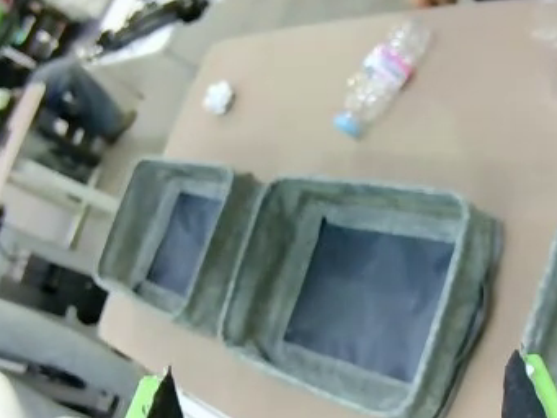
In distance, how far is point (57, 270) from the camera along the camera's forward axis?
9.173ft

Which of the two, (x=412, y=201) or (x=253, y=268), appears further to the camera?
(x=253, y=268)

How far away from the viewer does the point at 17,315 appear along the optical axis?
1.985m

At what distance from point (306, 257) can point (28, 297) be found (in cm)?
223.1

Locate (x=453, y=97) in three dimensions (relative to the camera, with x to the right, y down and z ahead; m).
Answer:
(0.206, -0.134, 0.684)

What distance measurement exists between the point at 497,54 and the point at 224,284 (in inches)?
17.86

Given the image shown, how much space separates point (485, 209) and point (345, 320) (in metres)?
0.202

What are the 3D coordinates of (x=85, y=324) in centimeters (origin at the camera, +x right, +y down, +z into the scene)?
(-83.9, 49.2, 247.7)

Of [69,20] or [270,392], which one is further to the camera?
[69,20]

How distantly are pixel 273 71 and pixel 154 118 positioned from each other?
2.491 meters

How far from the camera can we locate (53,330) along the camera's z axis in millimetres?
2113

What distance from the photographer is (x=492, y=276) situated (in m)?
0.563

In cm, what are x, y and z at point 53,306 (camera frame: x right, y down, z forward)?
(-101.8, 43.0, 254.6)

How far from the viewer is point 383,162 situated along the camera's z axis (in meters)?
0.727

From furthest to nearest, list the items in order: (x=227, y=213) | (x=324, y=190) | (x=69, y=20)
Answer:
(x=69, y=20), (x=227, y=213), (x=324, y=190)

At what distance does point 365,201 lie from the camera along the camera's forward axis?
2.258 ft

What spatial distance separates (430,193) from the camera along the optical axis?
22.19 inches

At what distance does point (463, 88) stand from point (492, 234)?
0.663 feet

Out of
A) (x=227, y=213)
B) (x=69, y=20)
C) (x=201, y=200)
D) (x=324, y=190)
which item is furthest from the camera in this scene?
(x=69, y=20)

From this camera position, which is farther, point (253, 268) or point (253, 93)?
point (253, 93)

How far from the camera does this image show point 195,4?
1629 millimetres

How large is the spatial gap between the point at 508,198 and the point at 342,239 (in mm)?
212

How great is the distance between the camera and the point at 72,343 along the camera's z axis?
2.164 m
